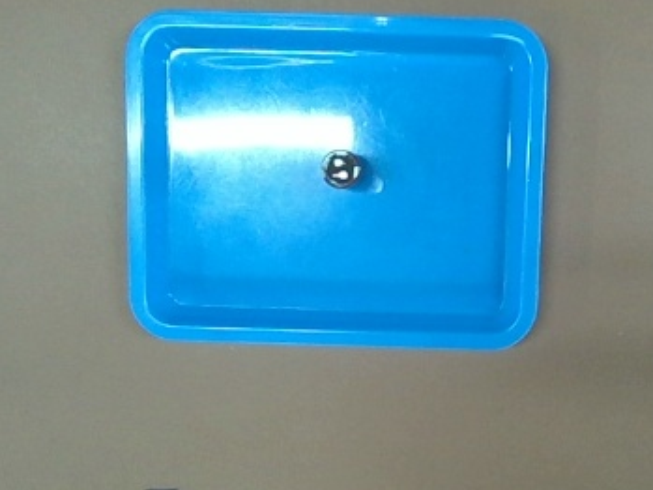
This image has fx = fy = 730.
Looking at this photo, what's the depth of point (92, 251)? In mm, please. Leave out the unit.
651
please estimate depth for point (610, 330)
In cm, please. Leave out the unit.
59.3
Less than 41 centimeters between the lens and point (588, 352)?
no
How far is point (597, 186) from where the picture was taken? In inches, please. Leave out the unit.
23.0
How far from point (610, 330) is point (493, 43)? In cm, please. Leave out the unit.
25.9
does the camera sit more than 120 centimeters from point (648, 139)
no
